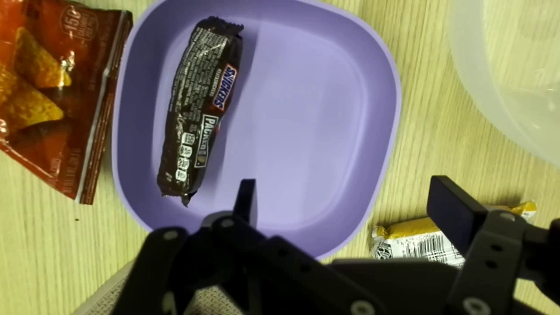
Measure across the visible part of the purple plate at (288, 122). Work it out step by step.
Physical span ≈ 18.4 cm
Opposite edges: (116, 95), (393, 142)
Apparent span = √((393 − 116)² + (142 − 95)²) = 281 px
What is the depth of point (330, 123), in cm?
24.1
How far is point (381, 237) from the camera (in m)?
0.249
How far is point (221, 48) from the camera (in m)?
0.199
